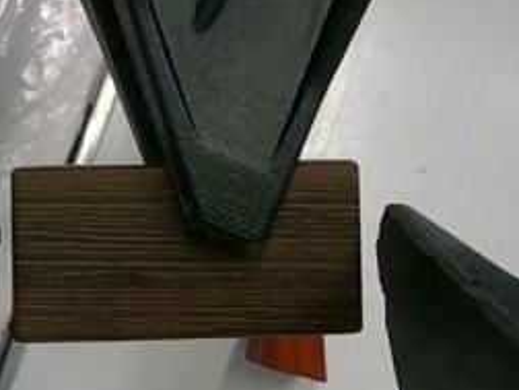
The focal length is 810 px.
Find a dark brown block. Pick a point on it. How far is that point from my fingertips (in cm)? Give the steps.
Where the fingertips would meet: pixel (182, 221), depth ≈ 14.9 cm
Dark brown block: pixel (110, 267), depth ≈ 13.7 cm
Forward = object depth - fingertip depth = 13.7 - 14.9 = -1.2 cm
Right of the fingertips ≈ -1.2 cm
Down from the fingertips ≈ 0.6 cm
Distance = sqrt(forward^2 + right^2 + down^2) = sqrt((-1.2)^2 + (-1.2)^2 + 0.6^2) = 1.8 cm
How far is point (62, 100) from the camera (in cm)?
40.3
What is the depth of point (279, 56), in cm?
14.0
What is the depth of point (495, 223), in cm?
42.8
